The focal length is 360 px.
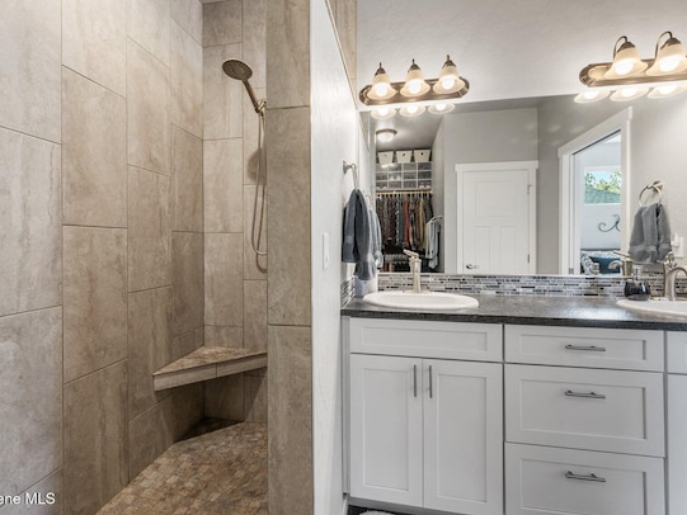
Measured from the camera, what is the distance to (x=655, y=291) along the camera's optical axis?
6.33 feet

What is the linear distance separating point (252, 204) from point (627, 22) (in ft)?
7.49

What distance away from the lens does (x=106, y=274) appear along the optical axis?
61.1 inches

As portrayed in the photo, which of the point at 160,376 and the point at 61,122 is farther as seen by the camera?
the point at 160,376

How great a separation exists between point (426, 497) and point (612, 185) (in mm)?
1835

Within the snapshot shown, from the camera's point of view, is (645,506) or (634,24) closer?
(645,506)

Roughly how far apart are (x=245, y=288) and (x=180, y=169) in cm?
84

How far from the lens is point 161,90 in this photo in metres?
1.92

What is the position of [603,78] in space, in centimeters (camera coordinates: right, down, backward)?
(135, -94, -188)

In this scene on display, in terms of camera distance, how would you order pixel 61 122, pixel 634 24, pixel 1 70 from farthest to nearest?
pixel 634 24
pixel 61 122
pixel 1 70

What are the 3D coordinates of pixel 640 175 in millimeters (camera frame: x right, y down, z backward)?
(1549, -431, -1908)

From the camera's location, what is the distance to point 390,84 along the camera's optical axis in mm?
2014

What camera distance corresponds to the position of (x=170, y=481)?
1745mm

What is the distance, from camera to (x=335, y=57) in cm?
140

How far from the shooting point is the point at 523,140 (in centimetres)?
199

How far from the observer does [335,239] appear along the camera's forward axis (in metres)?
1.48

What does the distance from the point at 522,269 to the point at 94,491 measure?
232cm

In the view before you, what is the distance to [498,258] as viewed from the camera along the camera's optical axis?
2.04 meters

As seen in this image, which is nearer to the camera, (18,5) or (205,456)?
(18,5)

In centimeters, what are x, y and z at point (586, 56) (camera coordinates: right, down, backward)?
(129, -108, -193)

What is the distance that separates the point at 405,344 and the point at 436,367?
154mm

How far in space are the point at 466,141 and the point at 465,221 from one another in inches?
18.0

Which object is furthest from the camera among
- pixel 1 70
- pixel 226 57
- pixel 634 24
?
pixel 226 57
